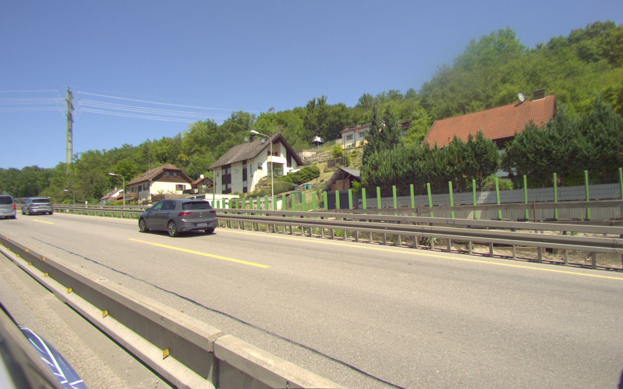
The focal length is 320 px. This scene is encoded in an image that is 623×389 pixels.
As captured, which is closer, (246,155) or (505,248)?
(505,248)

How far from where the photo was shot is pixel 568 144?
13.9 meters

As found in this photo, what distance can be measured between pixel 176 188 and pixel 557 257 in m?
71.5

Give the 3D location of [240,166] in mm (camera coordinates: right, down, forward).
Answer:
(-11377, -4583, 55777)

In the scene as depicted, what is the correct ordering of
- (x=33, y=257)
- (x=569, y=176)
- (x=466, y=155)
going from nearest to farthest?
1. (x=33, y=257)
2. (x=569, y=176)
3. (x=466, y=155)

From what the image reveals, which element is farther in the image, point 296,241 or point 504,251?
point 296,241

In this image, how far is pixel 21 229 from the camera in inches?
678

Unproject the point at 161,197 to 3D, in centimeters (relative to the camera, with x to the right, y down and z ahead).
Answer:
(-2652, 67, 5914)

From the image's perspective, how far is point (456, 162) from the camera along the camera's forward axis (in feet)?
56.4

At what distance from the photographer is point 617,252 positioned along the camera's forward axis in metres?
6.56

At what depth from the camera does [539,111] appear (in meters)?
27.1

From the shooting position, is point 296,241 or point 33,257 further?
point 296,241

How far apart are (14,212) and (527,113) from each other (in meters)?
41.2

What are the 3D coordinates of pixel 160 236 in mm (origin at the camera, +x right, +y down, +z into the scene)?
(-5834, 1673, 12910)

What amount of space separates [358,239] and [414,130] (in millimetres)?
49583

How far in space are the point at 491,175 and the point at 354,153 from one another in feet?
160

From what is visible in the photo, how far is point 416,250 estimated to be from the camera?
923 cm

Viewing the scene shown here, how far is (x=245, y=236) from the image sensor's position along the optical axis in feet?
40.8

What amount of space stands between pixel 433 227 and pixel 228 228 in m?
7.00

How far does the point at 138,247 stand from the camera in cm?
1005

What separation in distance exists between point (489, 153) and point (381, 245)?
391 inches

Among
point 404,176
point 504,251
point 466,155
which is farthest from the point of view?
point 404,176

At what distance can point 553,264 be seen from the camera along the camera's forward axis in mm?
7267
